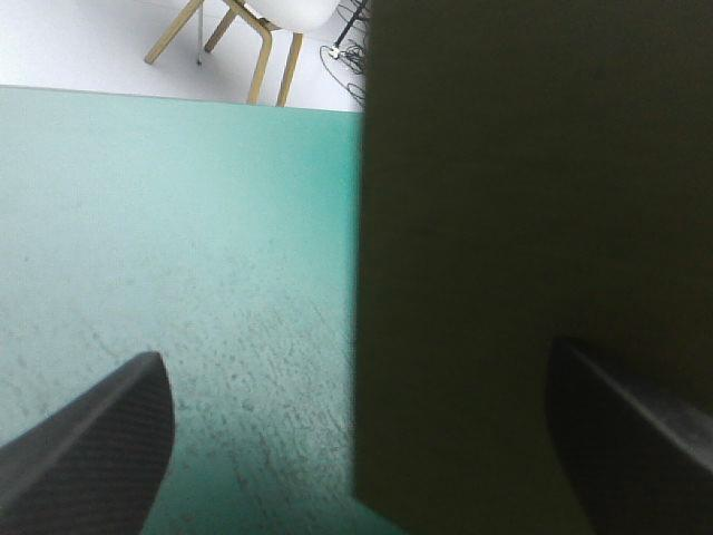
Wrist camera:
I want to know how far point (110, 44) is from the camera.
Options: 811.0 centimeters | 256.3 centimeters | 455.9 centimeters | 1442.7 centimeters

256.3 centimeters

I want to know how far point (145, 297) is from the camera.
Options: 87.7 centimeters | 42.1 centimeters | 20.3 centimeters

42.1 centimeters

I want to know how far point (71, 290) is from the camera.
Options: 38.9 centimeters | 22.3 centimeters

38.9 centimeters

I want to know how far point (295, 252) is from the camera.
Options: 56.9 centimeters | 29.3 centimeters | 214.3 centimeters | 110.4 centimeters

56.9 centimeters

I want to know how far point (515, 390) is from the camera.
Options: 8.3 centimeters | 5.3 centimeters | 13.0 centimeters

13.0 centimeters

I want to know how far point (29, 337) is from the camera.
Options: 50.8 centimeters | 35.0 centimeters

35.0 centimeters

